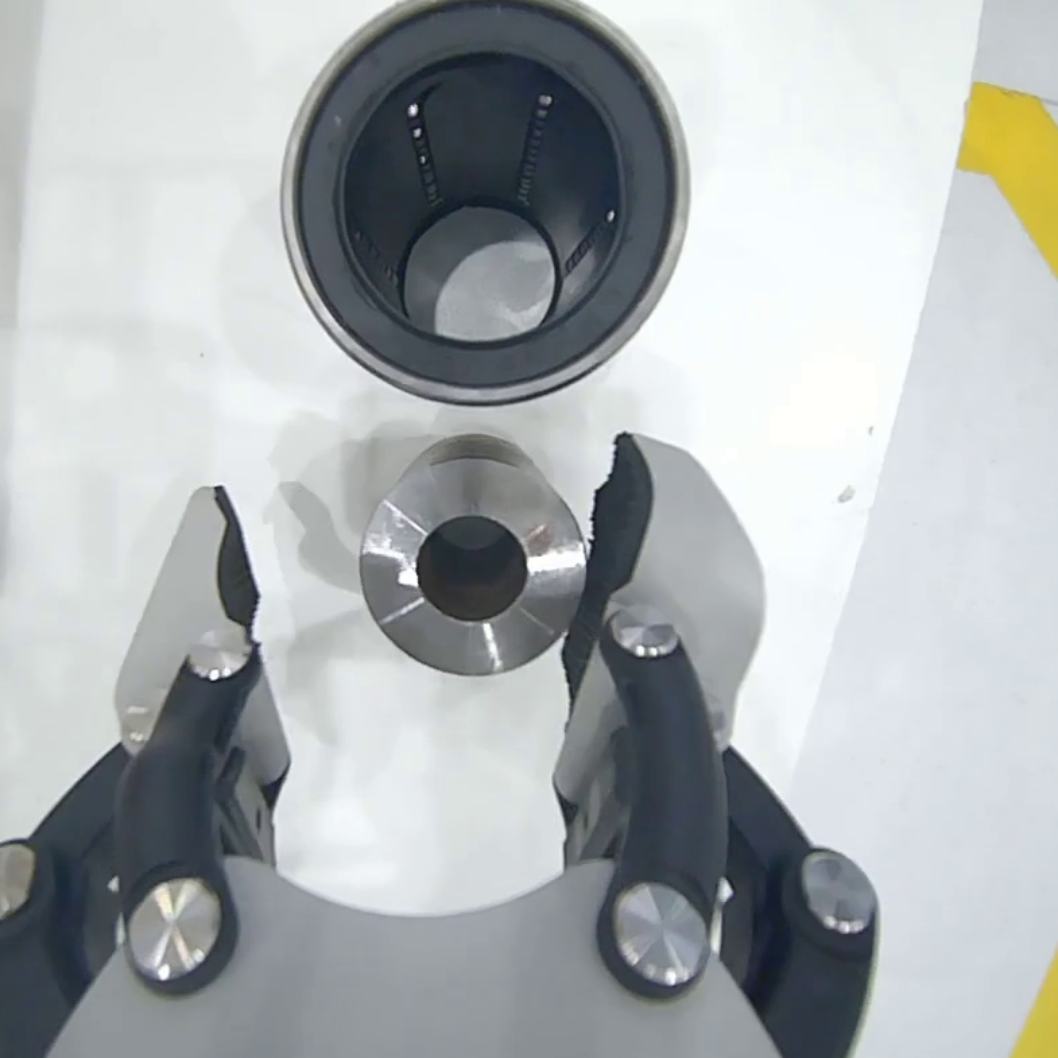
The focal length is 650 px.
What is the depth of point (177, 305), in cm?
15.2
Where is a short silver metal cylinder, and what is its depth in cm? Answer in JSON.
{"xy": [471, 555], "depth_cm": 11.0}
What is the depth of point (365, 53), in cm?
7.7
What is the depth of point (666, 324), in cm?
14.2
